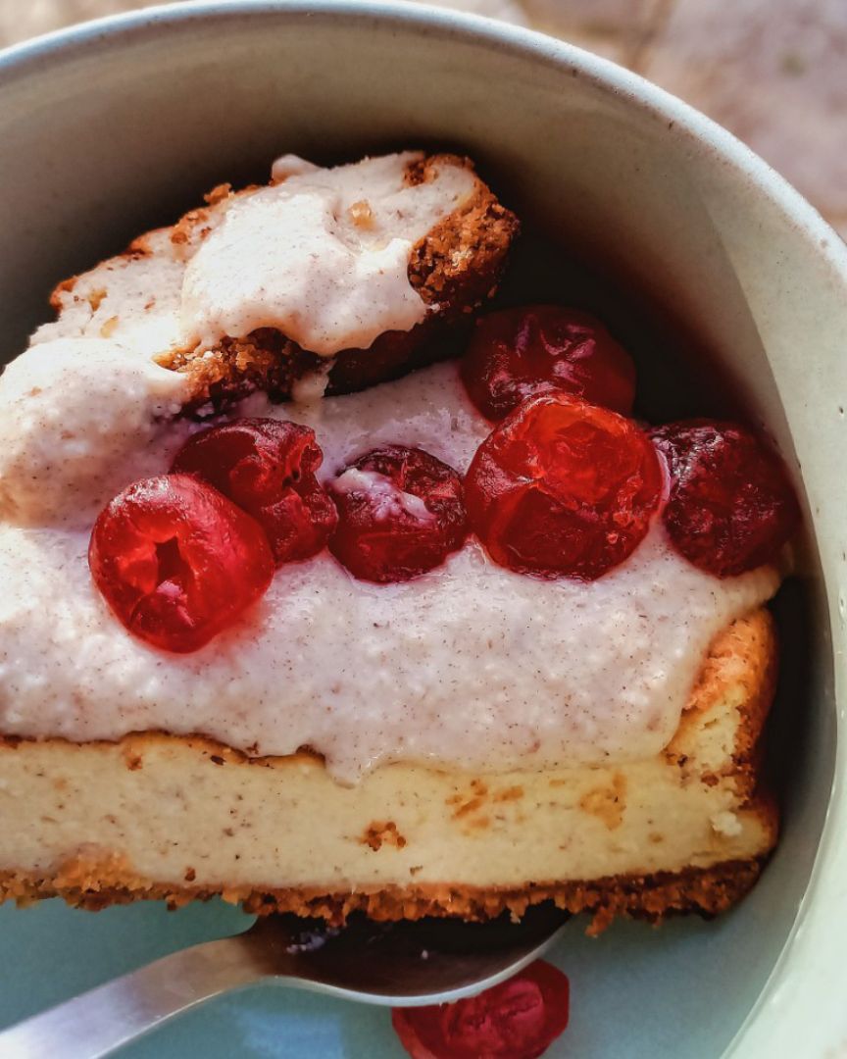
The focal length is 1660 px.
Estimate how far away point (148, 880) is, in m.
0.180
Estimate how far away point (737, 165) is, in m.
0.163
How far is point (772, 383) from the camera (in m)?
0.170
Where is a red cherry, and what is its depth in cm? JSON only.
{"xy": [563, 489], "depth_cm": 16.9}
